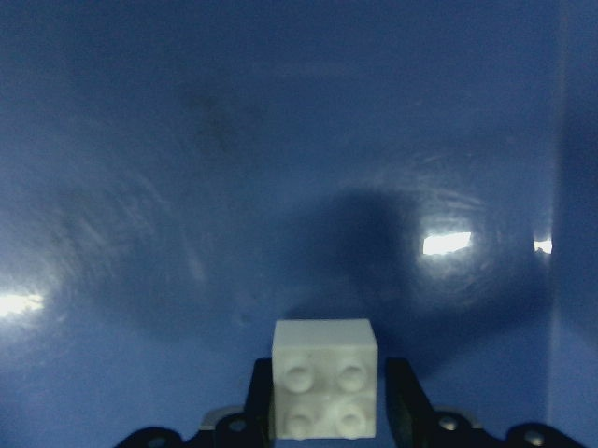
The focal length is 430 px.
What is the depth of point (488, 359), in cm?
16.0
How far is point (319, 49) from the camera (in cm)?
12.6
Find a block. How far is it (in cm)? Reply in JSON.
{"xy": [324, 359], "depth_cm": 13.4}
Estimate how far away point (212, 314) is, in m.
0.150
